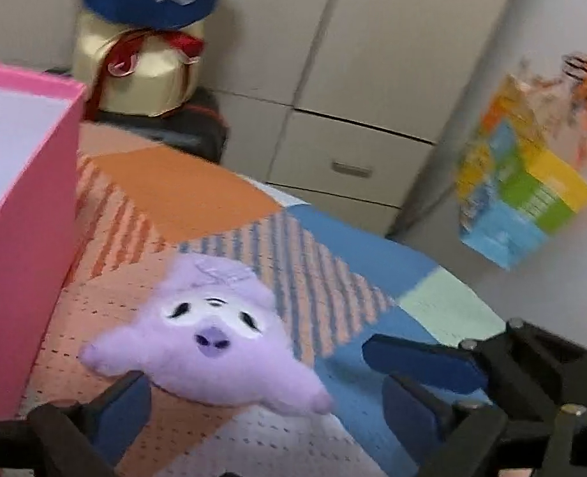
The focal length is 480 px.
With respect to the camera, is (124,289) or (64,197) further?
(124,289)

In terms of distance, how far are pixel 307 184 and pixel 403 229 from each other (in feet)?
0.992

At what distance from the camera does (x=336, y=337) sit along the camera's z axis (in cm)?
29.5

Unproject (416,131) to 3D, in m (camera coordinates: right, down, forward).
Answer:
(0.277, -0.241, 1.030)

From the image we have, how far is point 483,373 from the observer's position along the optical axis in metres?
0.178

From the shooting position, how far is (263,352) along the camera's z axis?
0.211 meters

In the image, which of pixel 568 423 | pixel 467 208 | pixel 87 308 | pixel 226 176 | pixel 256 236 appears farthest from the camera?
pixel 467 208

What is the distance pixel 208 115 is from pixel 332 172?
387 millimetres

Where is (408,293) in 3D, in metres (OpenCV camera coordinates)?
(0.090, 0.042, 0.365)

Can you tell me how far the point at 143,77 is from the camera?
62.5 centimetres

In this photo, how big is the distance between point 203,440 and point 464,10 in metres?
0.935

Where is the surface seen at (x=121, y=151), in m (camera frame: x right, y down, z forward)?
(-0.146, -0.076, 0.387)

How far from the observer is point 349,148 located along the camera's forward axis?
3.396ft

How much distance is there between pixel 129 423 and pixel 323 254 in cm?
26.3

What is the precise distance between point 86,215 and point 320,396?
0.656ft

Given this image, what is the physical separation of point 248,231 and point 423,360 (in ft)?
0.642

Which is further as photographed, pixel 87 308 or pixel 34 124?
pixel 87 308

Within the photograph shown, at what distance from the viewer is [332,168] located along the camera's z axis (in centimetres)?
106.6

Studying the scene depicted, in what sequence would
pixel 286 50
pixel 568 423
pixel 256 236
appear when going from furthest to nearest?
pixel 286 50, pixel 256 236, pixel 568 423

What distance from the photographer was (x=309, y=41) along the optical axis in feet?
2.799

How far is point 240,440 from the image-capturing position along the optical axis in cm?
21.2

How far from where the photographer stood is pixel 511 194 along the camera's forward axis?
61.4 cm
